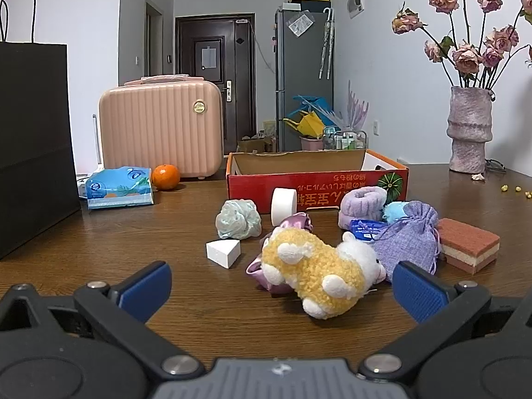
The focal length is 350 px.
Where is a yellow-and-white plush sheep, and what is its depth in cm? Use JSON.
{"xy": [323, 272], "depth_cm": 29.2}
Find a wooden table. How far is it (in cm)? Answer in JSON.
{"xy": [77, 277], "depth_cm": 36.2}
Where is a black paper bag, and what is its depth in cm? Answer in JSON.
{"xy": [7, 146], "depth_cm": 39.8}
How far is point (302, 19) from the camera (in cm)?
311.7
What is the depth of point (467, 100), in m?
0.818
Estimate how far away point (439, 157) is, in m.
1.430
